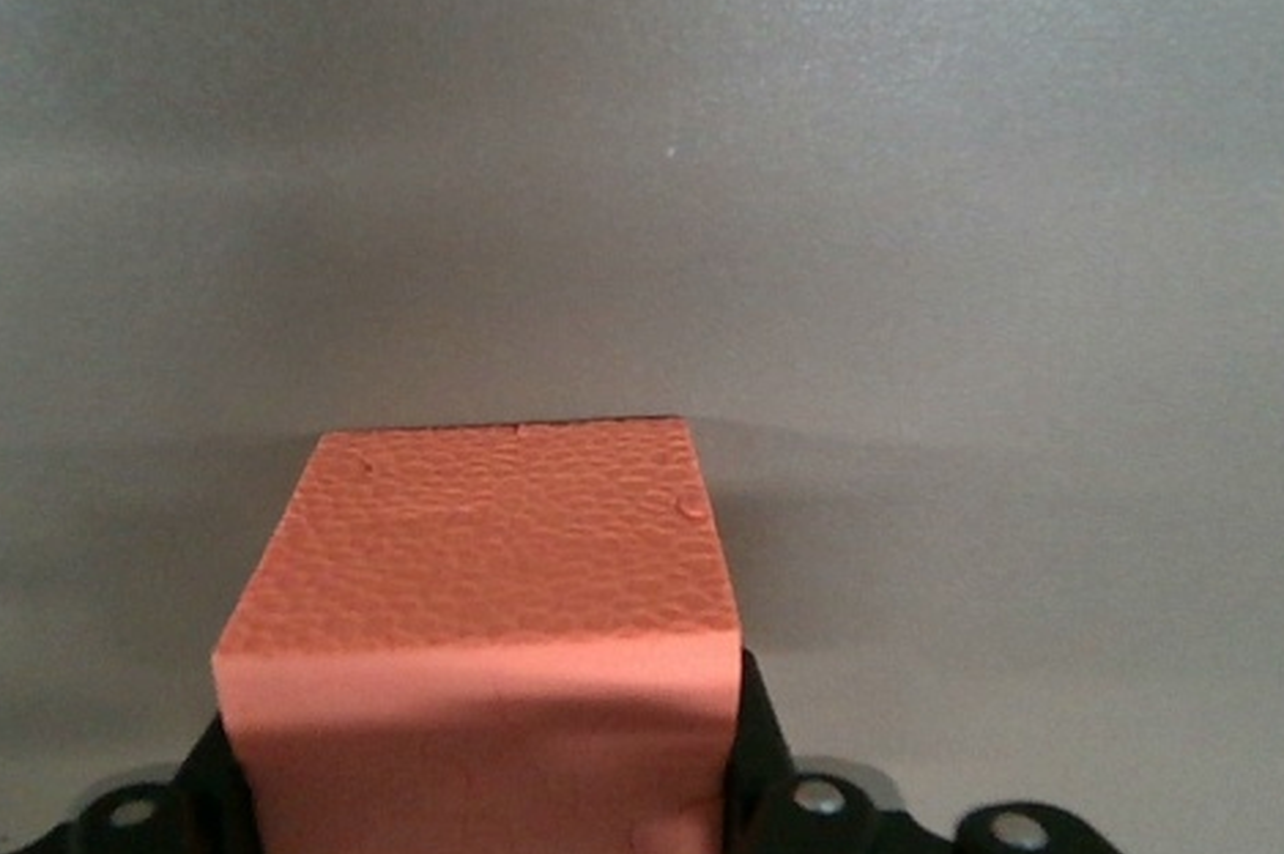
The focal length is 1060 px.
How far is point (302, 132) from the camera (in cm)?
15.6
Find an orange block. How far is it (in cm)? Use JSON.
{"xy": [474, 661], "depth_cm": 11.8}
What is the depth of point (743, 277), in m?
0.164
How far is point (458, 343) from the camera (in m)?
0.167
